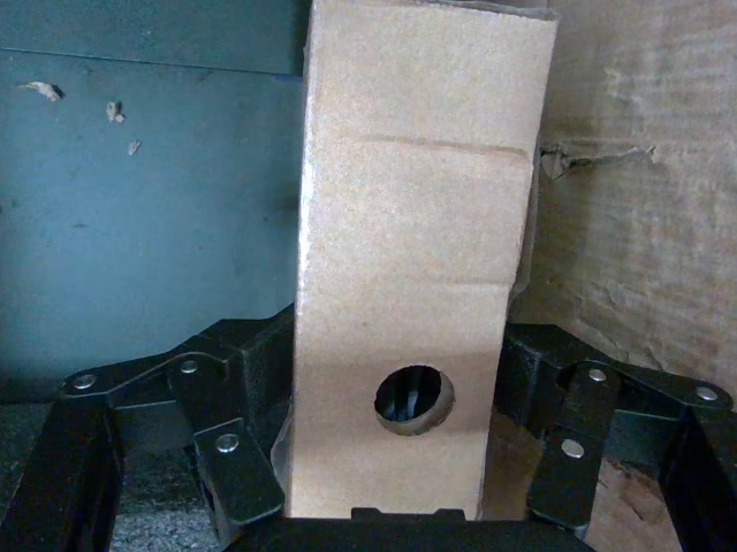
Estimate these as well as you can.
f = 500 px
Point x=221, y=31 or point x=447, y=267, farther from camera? Point x=221, y=31 is further away.
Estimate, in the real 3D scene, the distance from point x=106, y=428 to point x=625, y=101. About 14.6 centimetres apart.
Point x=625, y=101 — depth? About 13.5 centimetres from the camera.
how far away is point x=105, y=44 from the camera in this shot It's roughly 21.7 centimetres from the lens.
